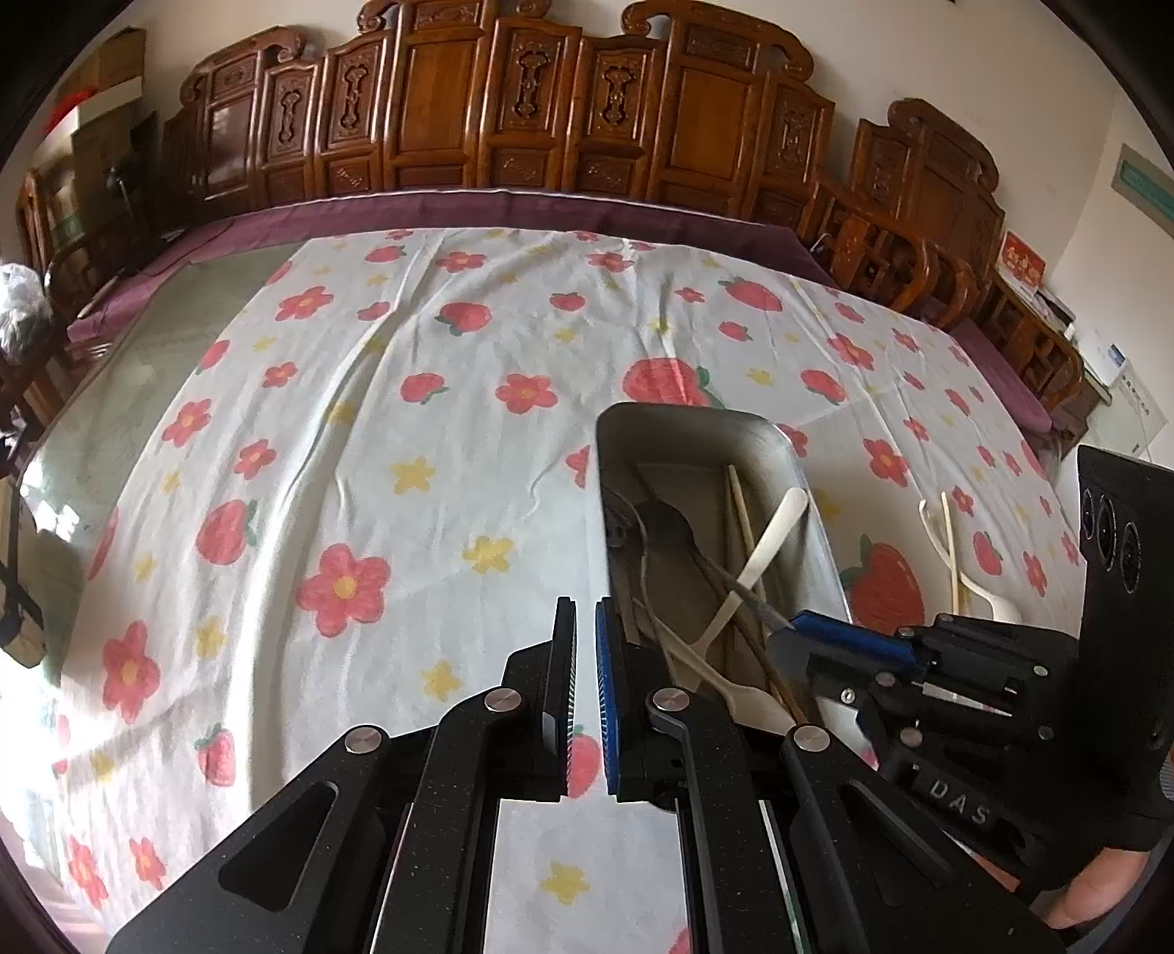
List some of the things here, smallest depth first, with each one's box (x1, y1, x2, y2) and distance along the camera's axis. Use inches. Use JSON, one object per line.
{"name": "white plastic spoon", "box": [633, 600, 796, 736], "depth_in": 7.6}
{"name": "white plastic spoon", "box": [691, 487, 809, 658], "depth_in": 9.0}
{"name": "floral tablecloth", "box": [46, 229, 1083, 954], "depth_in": 10.2}
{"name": "metal spoon", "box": [636, 499, 794, 658], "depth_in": 10.5}
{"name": "metal tray", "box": [597, 403, 850, 685], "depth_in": 11.3}
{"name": "purple seat cushion", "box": [916, 296, 949, 327], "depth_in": 27.5}
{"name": "purple seat cushion", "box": [68, 190, 833, 343], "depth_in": 35.3}

